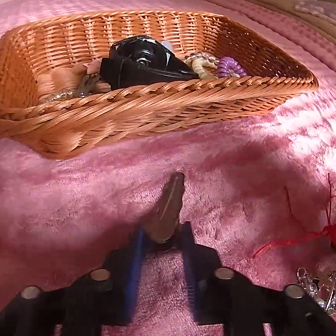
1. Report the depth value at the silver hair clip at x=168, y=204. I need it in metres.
0.134 m
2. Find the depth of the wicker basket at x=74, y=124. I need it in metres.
0.098 m
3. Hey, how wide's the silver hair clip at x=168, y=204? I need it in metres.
0.015 m
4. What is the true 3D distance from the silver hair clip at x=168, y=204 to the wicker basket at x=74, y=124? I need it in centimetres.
6.9 cm
